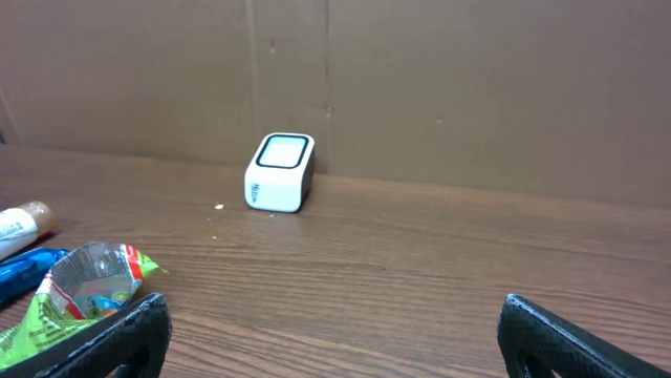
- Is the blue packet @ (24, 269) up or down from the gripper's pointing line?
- down
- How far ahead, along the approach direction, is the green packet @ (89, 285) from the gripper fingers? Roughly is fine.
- 169 millimetres
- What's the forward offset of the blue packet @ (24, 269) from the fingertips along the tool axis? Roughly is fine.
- 210 millimetres
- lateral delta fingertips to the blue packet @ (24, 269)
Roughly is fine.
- left 322 millimetres
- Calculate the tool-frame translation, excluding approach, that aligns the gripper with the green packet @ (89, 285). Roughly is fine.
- left 222 millimetres and down 137 millimetres
